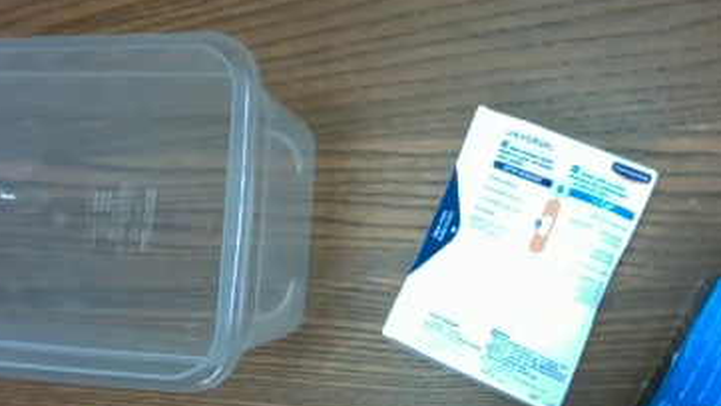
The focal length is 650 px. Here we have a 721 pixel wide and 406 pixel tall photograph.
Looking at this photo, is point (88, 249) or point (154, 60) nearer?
point (154, 60)

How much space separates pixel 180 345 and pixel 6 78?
0.155 m

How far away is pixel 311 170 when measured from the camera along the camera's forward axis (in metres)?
0.330

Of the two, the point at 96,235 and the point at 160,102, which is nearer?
the point at 160,102

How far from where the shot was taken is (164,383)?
235 mm

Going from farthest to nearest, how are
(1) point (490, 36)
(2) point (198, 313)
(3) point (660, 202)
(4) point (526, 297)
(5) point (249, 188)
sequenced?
1. (2) point (198, 313)
2. (1) point (490, 36)
3. (3) point (660, 202)
4. (4) point (526, 297)
5. (5) point (249, 188)

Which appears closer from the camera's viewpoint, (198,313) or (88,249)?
(198,313)

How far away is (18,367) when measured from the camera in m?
0.261

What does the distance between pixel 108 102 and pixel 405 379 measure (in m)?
0.206

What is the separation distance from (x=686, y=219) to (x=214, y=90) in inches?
8.65

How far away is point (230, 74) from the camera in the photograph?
25.5 cm

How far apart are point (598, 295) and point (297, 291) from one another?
14.3 centimetres

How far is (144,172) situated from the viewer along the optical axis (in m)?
0.363

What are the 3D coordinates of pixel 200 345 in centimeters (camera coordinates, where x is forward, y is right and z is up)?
(34.3, -8.3, -7.5)

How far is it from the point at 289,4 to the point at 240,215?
15.9cm

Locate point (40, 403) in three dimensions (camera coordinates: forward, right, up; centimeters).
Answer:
(36.7, -17.6, -11.1)

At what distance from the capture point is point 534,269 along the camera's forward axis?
26.0 centimetres

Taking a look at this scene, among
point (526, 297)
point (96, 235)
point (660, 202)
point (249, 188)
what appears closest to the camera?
point (249, 188)

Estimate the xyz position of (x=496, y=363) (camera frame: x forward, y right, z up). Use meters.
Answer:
(0.260, 0.056, -0.066)

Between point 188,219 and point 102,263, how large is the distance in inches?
2.23

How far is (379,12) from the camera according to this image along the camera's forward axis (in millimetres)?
334

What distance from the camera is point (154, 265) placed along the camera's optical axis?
0.356 m

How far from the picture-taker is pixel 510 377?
0.258 meters
